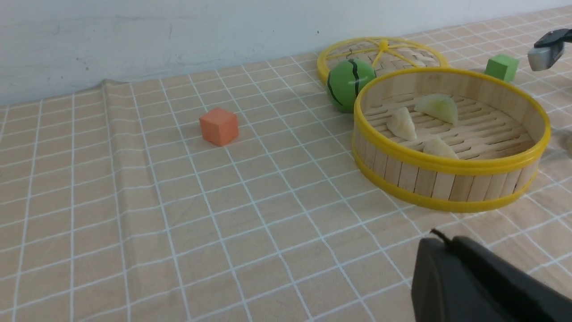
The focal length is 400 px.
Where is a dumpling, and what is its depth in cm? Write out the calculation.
Position in the image: (402, 124)
Opposite edges: (390, 130), (412, 122)
Size in the image = √((412 − 390)² + (130 − 122)²) = 23 px
Real size ≈ 2.9 cm
Depth = focal length × real size ÷ size in the image = 400 × 2.9 ÷ 23 = 50.4 cm
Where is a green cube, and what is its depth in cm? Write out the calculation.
Position in the image: (501, 67)
Opposite edges: (488, 62), (516, 72)
Size in the image = √((516 − 488)² + (72 − 62)²) = 30 px
Real size ≈ 4.6 cm
Depth = focal length × real size ÷ size in the image = 400 × 4.6 ÷ 30 = 61.3 cm
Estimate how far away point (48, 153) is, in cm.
54.5
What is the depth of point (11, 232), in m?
0.43
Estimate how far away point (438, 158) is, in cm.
41.3
